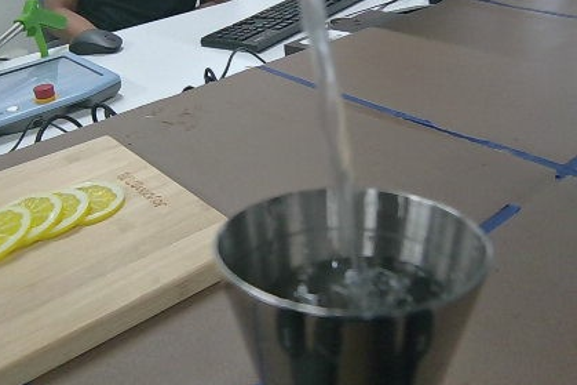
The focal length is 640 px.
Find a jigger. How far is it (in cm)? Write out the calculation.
Position in the image: (349, 371)
Opposite edges: (236, 314), (468, 314)
Span in the image = 468 - 236 = 232 px
Actual span: about 3.9 cm
Depth = focal length * actual span / span in the image = 640 * 3.9 / 232 = 10.8 cm
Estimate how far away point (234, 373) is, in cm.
33.8
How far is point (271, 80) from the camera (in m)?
0.745
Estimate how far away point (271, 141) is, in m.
0.594
